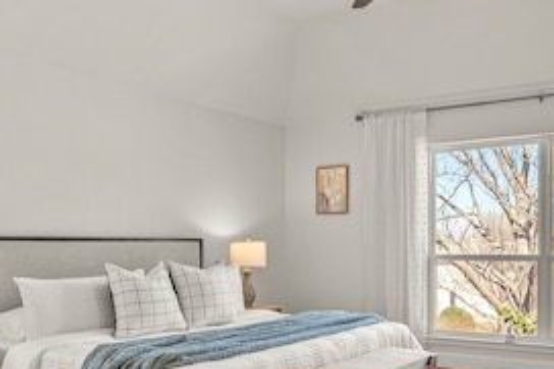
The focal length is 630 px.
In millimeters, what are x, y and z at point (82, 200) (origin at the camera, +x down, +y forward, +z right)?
(142, 5057, -1426)

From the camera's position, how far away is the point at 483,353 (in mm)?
5430

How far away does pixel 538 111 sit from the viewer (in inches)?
209

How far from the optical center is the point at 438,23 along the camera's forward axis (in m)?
5.23

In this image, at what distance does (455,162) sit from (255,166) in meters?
2.02

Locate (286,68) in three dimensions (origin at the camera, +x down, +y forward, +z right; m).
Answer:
(-1.12, 6.37, 0.13)

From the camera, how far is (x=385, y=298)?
5999 mm

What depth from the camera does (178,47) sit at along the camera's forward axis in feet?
17.8

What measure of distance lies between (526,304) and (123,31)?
4024 millimetres

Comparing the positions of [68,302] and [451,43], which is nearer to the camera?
[68,302]

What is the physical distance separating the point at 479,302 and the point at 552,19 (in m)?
2.57

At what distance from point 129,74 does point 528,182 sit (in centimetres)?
350

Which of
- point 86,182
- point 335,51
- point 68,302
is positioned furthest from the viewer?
point 335,51

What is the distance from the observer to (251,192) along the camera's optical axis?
6500 mm

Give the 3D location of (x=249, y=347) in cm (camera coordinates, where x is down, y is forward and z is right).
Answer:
(89, 342, -14)

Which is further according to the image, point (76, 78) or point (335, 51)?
point (335, 51)

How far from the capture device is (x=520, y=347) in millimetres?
5244

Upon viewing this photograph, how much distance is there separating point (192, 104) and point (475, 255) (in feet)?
9.67

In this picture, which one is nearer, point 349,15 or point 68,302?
point 68,302

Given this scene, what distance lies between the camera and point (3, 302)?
175 inches

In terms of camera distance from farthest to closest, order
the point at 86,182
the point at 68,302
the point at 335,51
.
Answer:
the point at 335,51, the point at 86,182, the point at 68,302

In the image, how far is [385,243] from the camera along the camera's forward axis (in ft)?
19.8

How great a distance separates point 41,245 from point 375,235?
9.70ft
